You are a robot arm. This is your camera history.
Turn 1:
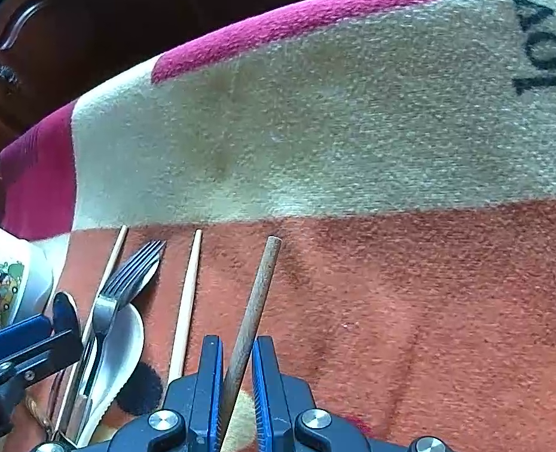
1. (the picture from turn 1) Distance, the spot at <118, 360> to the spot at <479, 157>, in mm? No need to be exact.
182 millimeters
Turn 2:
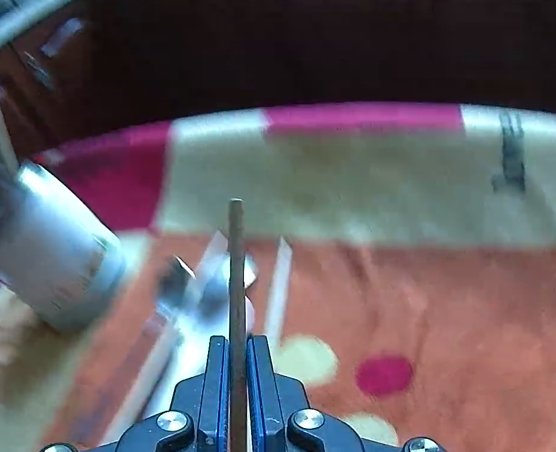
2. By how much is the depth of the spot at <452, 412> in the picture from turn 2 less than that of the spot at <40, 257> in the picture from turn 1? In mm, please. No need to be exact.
69 millimeters
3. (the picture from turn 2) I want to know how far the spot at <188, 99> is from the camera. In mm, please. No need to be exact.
1168 millimeters
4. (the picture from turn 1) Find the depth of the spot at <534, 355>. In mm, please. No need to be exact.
93 millimeters
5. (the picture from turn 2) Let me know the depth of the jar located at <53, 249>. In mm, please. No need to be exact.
246 millimeters
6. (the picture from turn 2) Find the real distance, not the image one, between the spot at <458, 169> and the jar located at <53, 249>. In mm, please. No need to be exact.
307 millimeters
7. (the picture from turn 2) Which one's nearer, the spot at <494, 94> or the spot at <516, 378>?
the spot at <516, 378>
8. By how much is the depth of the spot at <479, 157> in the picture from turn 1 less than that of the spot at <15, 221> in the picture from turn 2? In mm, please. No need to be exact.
102 millimeters
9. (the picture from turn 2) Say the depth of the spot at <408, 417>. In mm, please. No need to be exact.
181 millimeters
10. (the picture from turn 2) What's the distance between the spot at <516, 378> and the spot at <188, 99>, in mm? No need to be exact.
1203 millimeters
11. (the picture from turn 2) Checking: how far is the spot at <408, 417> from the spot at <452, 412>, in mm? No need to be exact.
26 millimeters
